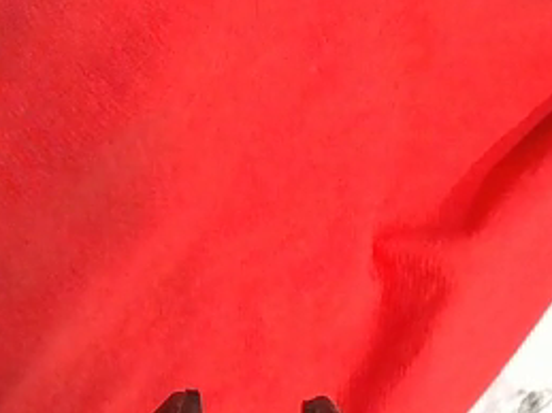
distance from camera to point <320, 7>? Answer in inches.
About 7.6in
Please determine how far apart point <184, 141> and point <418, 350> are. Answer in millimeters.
About 99mm
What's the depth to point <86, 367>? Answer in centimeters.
About 18.9cm
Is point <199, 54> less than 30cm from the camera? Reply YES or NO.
YES
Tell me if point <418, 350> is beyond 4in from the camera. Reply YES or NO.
YES
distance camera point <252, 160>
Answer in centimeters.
About 19.9cm
